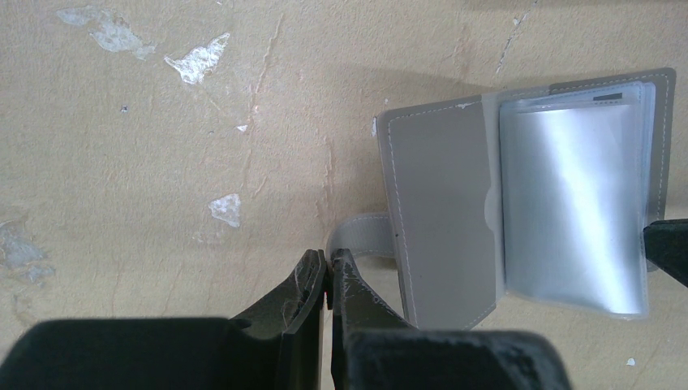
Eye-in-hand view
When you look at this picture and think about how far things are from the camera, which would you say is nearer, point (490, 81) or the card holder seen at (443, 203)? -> Pretty sure it's the card holder seen at (443, 203).
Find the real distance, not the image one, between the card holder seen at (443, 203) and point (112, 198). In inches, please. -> Close to 6.3 inches.
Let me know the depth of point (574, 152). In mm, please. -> Close to 149 millimetres.
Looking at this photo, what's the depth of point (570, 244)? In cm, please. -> I'd say 15.6 centimetres.
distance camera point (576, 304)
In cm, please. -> 16.0 centimetres.
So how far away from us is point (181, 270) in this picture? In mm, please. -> Estimated at 183 millimetres.
